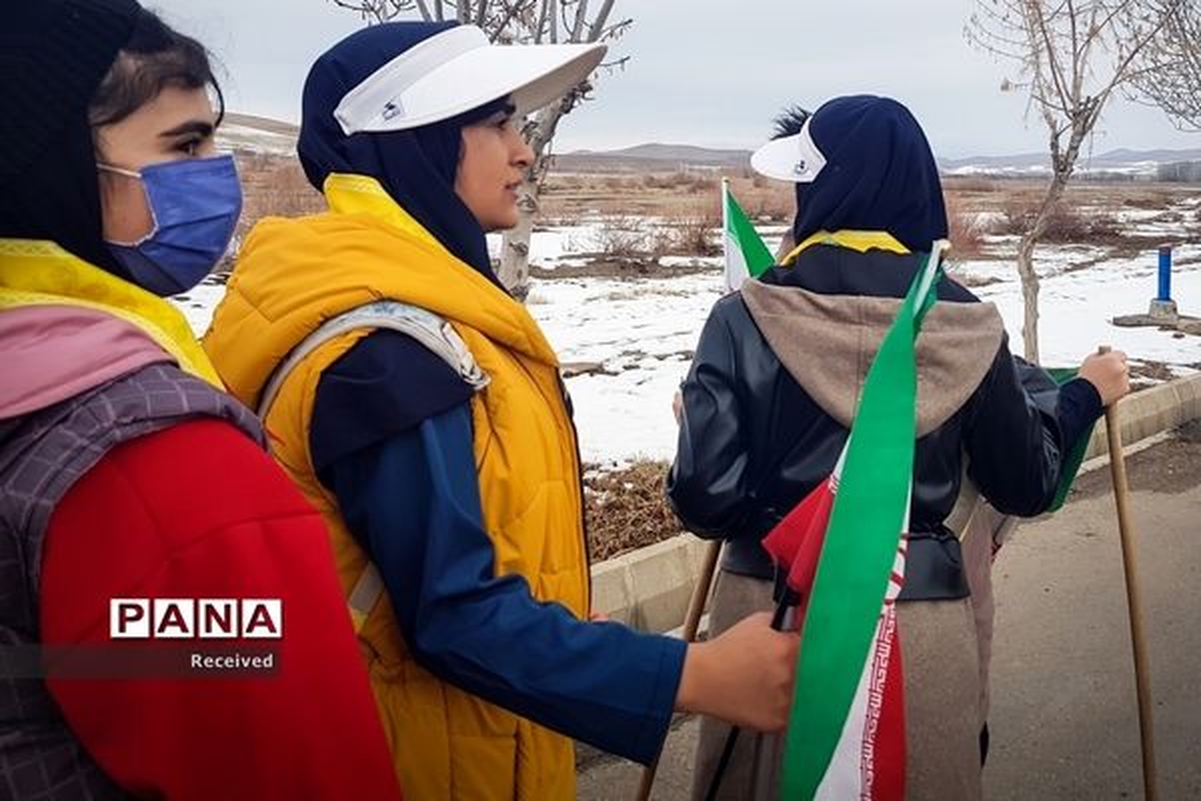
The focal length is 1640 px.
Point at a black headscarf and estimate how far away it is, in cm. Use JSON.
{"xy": [393, 151], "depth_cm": 169.3}
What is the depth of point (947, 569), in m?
2.016
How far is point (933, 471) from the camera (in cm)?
198.0
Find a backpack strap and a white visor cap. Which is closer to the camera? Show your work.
Backpack strap: pixel (389, 321), depth ≈ 152.8 cm
White visor cap: pixel (463, 81), depth ≈ 170.2 cm
Compare the depths: 152.8 < 170.2
Closer: backpack strap
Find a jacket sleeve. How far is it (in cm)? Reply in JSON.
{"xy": [495, 609], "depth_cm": 149.1}
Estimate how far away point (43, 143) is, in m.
1.328
